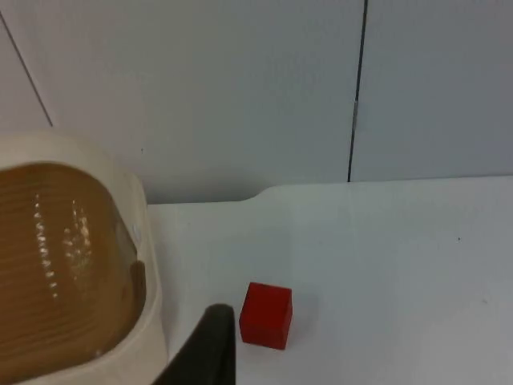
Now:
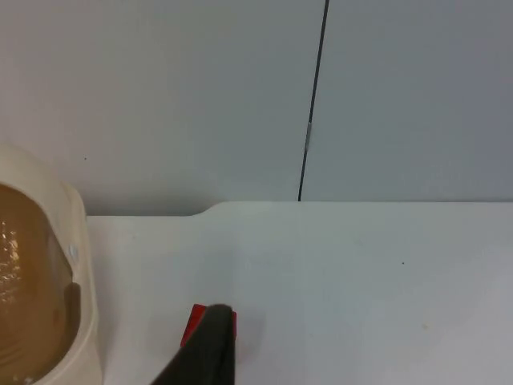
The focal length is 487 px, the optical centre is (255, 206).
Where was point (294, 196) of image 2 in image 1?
[344, 176]
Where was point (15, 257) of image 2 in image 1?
[86, 233]
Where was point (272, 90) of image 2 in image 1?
[318, 70]
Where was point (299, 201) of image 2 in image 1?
[349, 182]
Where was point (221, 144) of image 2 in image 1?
[270, 128]
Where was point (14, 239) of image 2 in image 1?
[83, 216]
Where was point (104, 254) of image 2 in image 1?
[163, 239]
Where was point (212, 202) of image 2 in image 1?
[263, 187]
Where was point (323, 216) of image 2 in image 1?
[374, 196]
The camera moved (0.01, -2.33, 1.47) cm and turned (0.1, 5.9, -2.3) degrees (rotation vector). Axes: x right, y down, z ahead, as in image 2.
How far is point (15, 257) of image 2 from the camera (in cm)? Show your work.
Match in image 1: (86, 233)
Lens distortion: small
Corrected for the turn = (86, 233) rotated by (-0.1, -5.9, 2.3) degrees = (26, 227)
Disparity in y = 227 - 257 = -30 px
Pixels from centre = 227 - 206 = 21 px
Depth = (focal length * move down - pixels from centre * move ahead) / disparity = (487 * (-2.33) - 21 * 1.47) / (-30) = (-1134.71 - 30.87) / (-30) = -1165.58 / (-30) = 38.9 cm
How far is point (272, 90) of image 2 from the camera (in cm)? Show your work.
Match in image 1: (318, 70)
Lens distortion: small
Corrected for the turn = (318, 70) rotated by (-0.1, -5.9, 2.3) degrees = (273, 74)
Disparity in y = 74 - 90 = -16 px
Pixels from centre = 74 - 206 = -132 px
Depth = (focal length * move down - pixels from centre * move ahead) / disparity = (487 * (-2.33) - (-132) * 1.47) / (-16) = (-1134.71 - (-194.04)) / (-16) = -940.67 / (-16) = 58.8 cm
